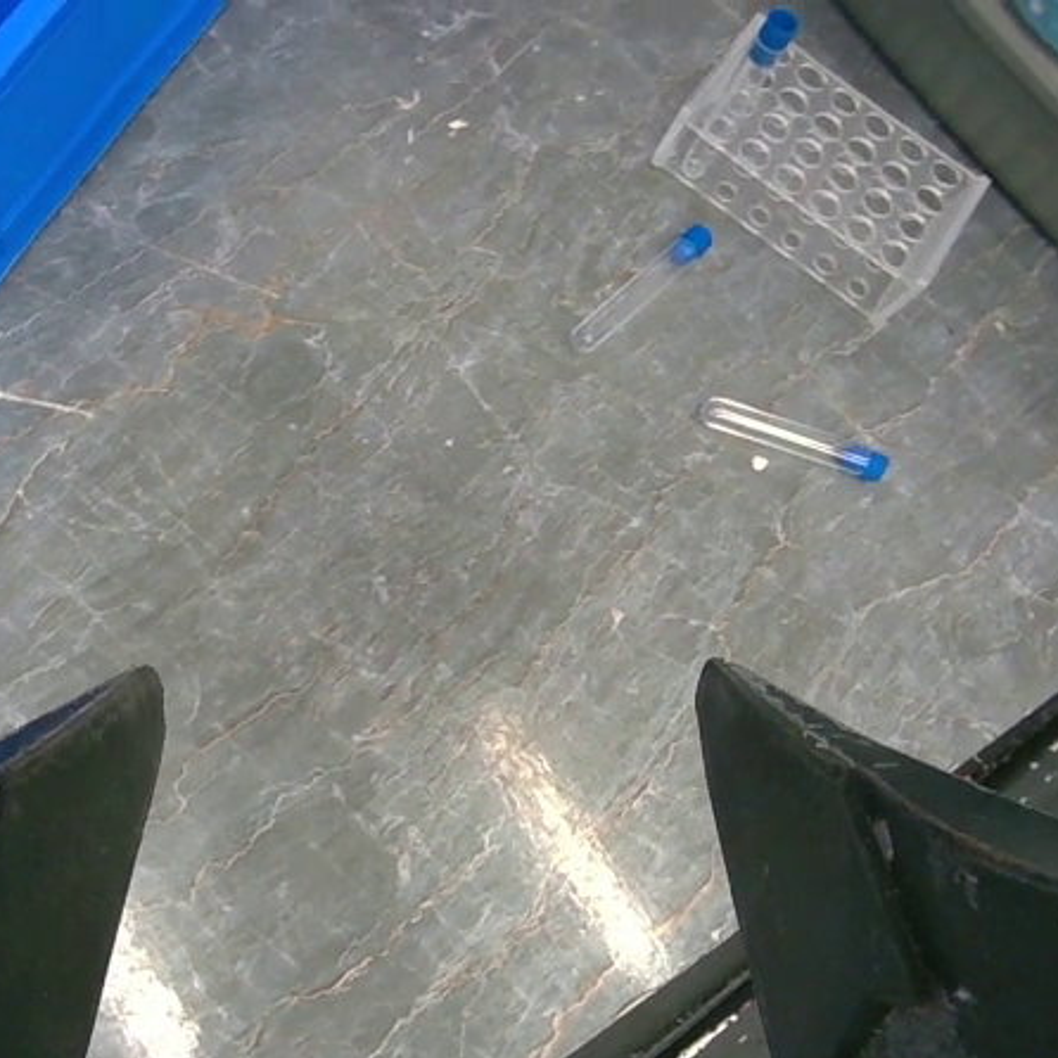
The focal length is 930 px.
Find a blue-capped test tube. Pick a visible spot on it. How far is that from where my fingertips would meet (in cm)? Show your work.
Where the fingertips would meet: at (430, 689), depth ~ 14.9 cm
Blue-capped test tube: at (729, 416), depth ~ 40.4 cm
Forward = object depth - fingertip depth = 40.4 - 14.9 = 25.5 cm
Right of the fingertips ~ 12.7 cm
Down from the fingertips ~ -8.7 cm
Straight-line distance = sqrt(forward**2 + right**2 + down**2) = sqrt(25.5**2 + 12.7**2 + (-8.7)**2) = 29.8 cm
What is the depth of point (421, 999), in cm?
32.1
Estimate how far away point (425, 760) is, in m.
0.34
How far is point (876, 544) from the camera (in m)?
0.40
